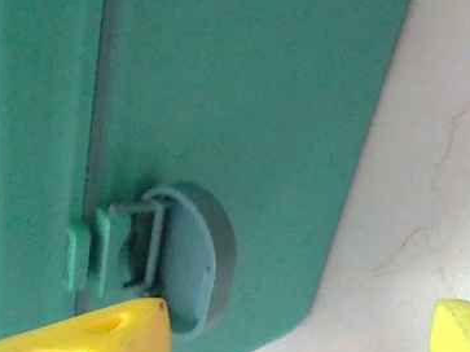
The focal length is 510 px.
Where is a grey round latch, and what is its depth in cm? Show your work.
Pixel: (194, 262)
Endpoints: (188, 182), (193, 335)
Apparent size = sqrt((193 - 188)^2 + (335 - 182)^2) = 153 px
Real size: about 4.5 cm
Depth = focal length * real size / apparent size = 510 * 4.5 / 153 = 15.0 cm
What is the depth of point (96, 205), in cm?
14.5
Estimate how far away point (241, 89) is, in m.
0.162
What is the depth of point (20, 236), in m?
0.133
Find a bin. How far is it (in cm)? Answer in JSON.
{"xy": [124, 22], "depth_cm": 12.7}
